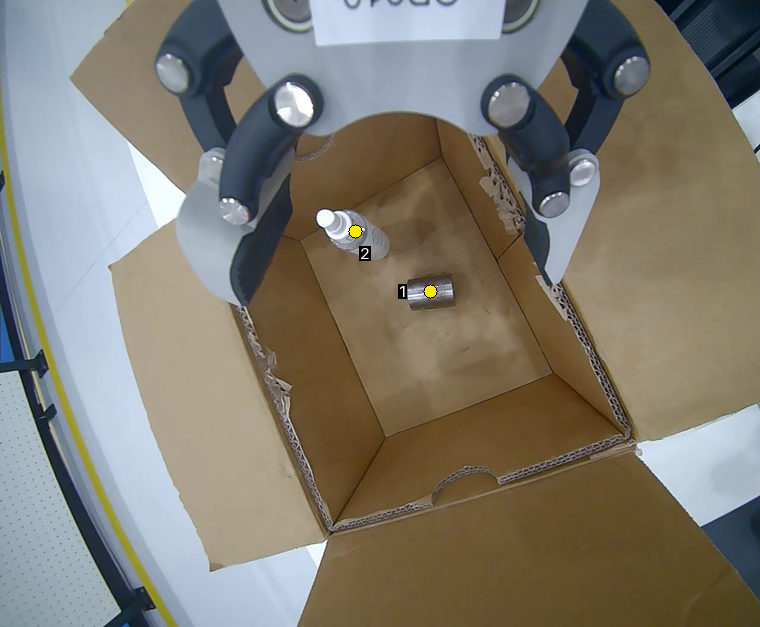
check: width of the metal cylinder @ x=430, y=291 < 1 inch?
No.
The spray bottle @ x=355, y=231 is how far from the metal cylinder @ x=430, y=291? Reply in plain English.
The actual distance between the metal cylinder @ x=430, y=291 and the spray bottle @ x=355, y=231 is close to 4.2 inches.
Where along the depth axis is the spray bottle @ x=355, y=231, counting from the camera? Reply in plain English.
Along the camera's viewing axis, the spray bottle @ x=355, y=231 is 10.3 inches out.
